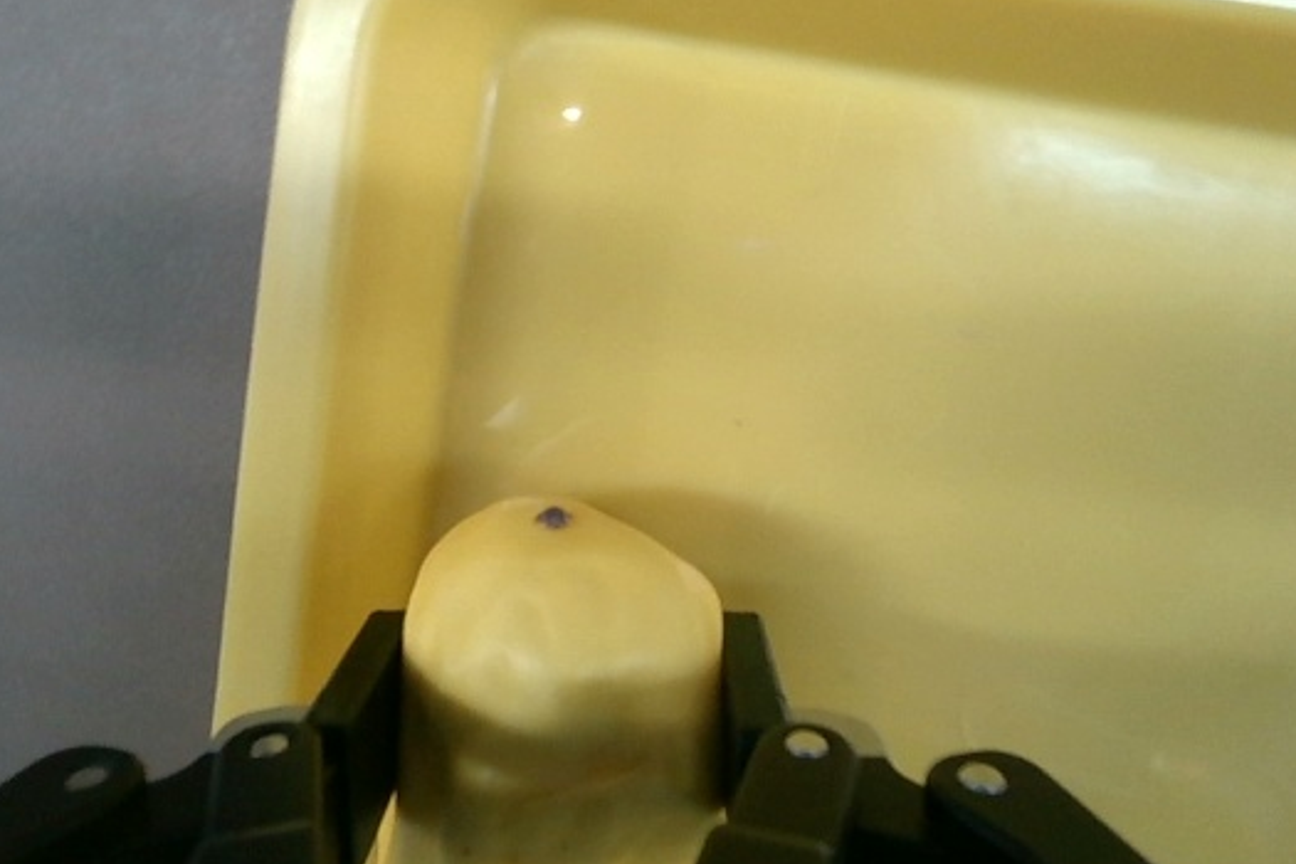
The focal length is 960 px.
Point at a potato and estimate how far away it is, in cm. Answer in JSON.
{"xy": [559, 692], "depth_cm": 12.3}
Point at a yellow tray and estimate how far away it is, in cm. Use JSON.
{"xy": [346, 62], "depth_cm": 16.2}
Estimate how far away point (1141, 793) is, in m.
0.173
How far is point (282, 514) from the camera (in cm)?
17.5
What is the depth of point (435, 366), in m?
0.182
